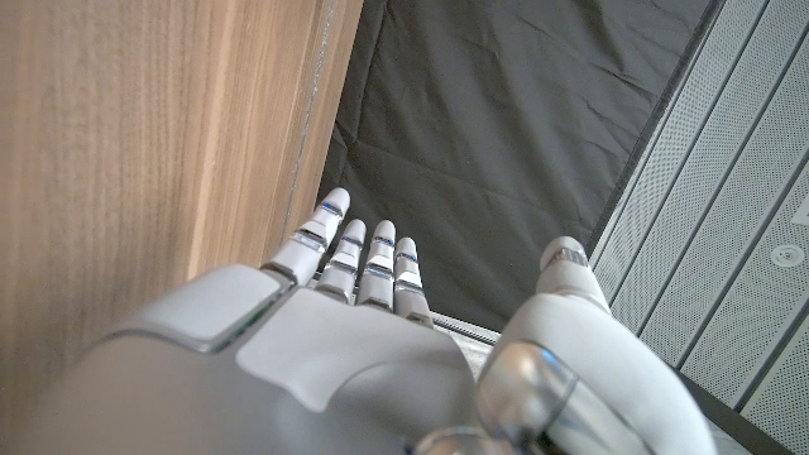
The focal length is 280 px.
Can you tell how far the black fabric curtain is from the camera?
756 mm
